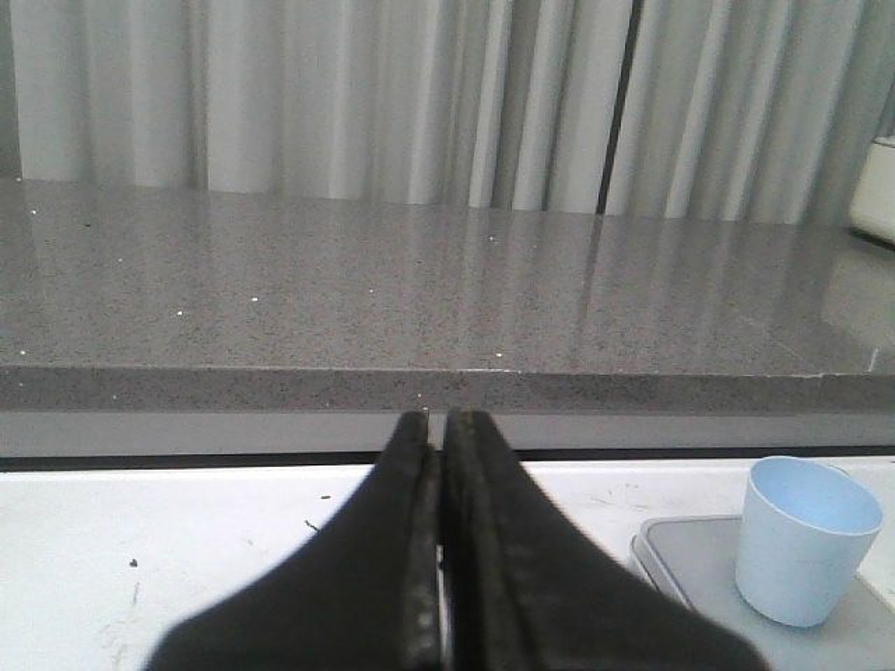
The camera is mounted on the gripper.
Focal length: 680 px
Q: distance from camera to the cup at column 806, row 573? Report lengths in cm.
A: Roughly 40.8 cm.
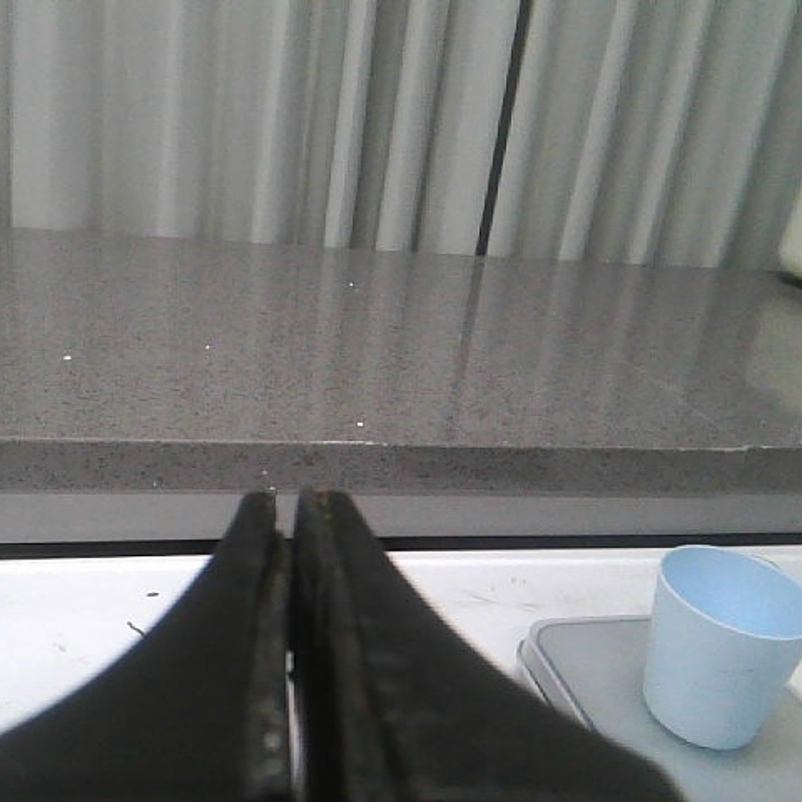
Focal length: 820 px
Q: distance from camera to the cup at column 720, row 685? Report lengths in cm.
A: Roughly 40.9 cm.
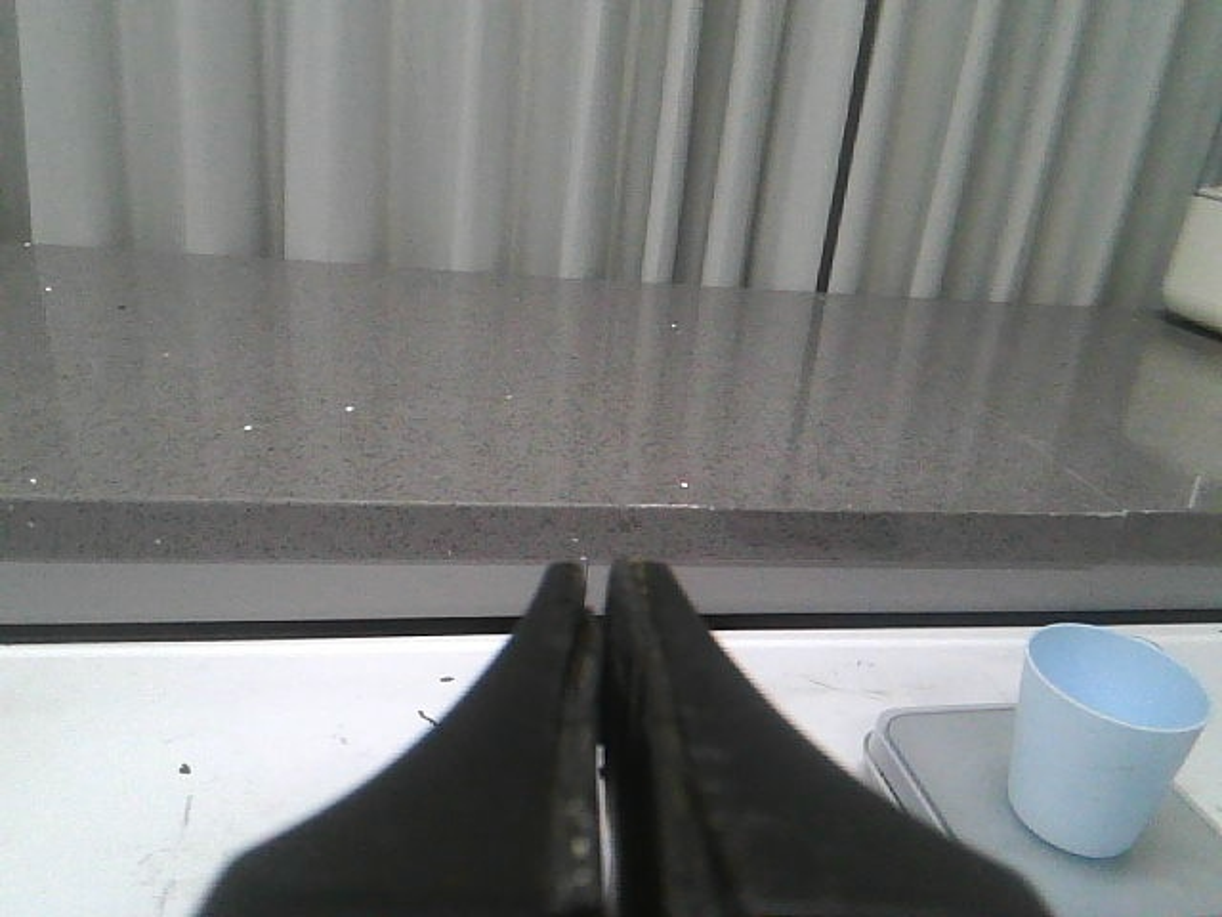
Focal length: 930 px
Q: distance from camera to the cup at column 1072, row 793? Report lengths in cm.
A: Roughly 41.6 cm.
